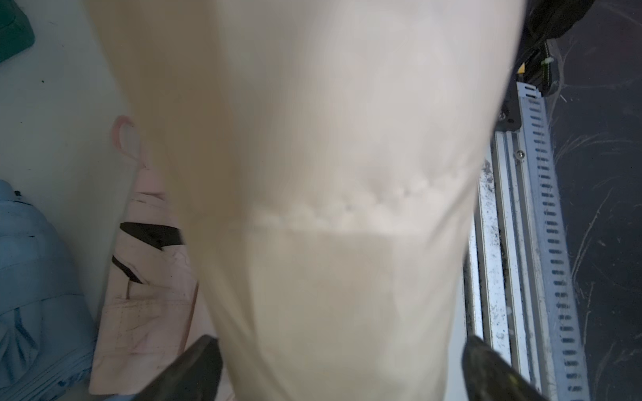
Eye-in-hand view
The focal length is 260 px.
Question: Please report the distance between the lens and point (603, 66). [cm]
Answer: 36.0

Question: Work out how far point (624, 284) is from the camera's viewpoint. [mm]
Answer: 285

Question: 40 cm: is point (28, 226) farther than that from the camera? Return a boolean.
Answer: false

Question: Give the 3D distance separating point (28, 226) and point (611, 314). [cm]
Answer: 55.9

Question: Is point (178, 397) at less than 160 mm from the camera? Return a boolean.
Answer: true

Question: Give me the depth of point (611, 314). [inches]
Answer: 10.8

